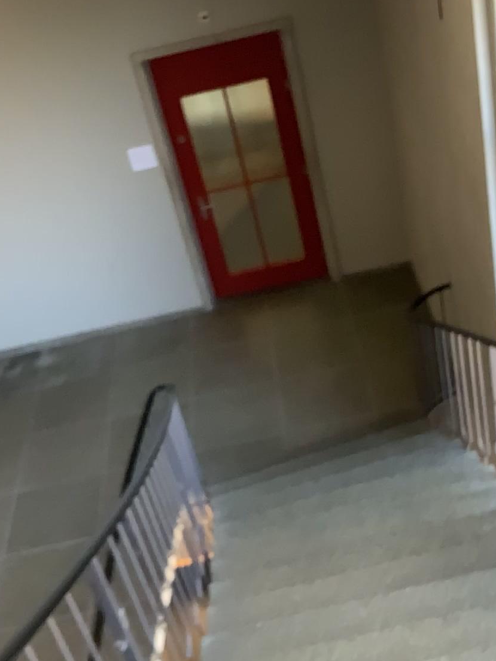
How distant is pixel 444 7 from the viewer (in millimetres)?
4855

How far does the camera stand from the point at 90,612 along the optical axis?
2667mm

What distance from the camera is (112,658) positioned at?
261 centimetres

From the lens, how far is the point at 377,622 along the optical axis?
3.72 meters

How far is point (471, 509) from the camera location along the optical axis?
15.6ft

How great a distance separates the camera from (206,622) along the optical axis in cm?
406

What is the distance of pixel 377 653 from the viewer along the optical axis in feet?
11.3
